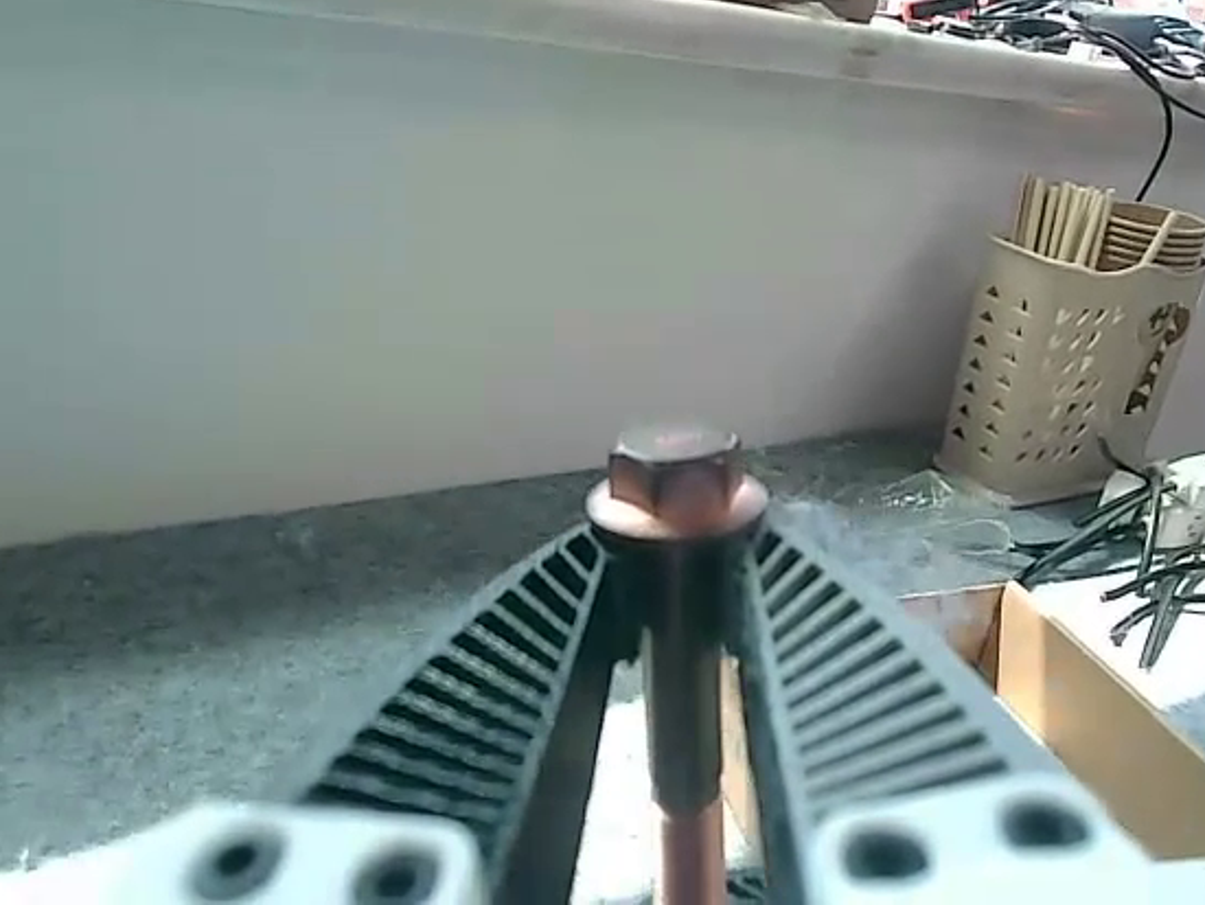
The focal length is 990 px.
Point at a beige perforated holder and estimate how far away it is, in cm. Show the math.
Pixel: (1072, 351)
Edges: (1038, 500), (1095, 273)
Span in the image = sqrt((1095 - 1038)^2 + (500 - 273)^2) = 234 px
Actual span: about 15.7 cm
Depth = focal length * actual span / span in the image = 990 * 15.7 / 234 = 66.4 cm
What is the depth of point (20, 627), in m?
0.387
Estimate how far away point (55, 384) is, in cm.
42.1
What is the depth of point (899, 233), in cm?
64.3
